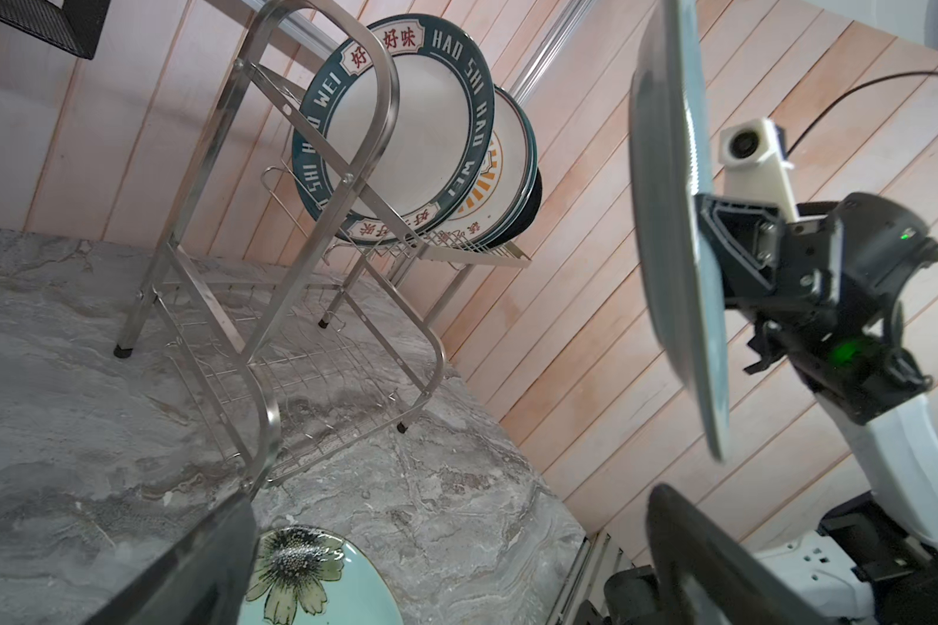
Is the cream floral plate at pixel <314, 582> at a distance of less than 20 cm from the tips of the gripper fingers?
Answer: no
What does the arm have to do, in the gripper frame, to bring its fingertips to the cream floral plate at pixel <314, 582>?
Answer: 12.8 cm left / 31.8 cm down / 15.0 cm forward
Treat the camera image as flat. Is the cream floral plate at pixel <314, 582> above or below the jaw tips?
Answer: below
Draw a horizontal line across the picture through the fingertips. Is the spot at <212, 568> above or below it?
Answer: below
